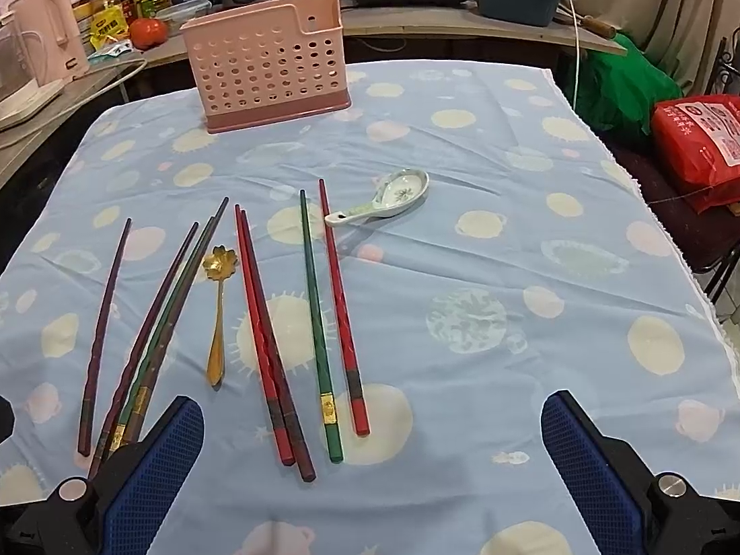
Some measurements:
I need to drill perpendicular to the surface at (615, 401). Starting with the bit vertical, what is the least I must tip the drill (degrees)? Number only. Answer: 0
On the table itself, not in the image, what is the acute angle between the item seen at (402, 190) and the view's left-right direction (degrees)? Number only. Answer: 46
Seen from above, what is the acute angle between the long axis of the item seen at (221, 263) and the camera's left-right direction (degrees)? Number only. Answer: 83
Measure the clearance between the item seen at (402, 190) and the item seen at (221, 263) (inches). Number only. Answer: 3
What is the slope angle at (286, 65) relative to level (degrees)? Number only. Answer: 89
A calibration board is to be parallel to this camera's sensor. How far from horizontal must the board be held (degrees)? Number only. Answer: 43
